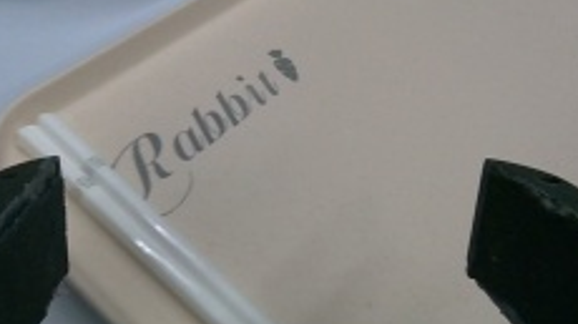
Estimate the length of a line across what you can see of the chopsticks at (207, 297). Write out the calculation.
True span ~ 1.5 cm
Opposite edges: (192, 313), (225, 279)
Span in the image = sqrt((225 - 192)**2 + (313 - 279)**2) = 47 px
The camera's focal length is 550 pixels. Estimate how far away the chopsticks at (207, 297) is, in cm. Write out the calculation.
Distance = focal length * true span / span in the image = 550 * 1.5 / 47 = 17.6 cm
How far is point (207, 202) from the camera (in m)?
0.194
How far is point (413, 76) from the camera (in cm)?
24.1
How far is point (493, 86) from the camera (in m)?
0.240
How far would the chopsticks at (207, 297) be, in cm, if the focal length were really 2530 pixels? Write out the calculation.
Distance = focal length * true span / span in the image = 2530 * 1.5 / 47 = 80.7 cm
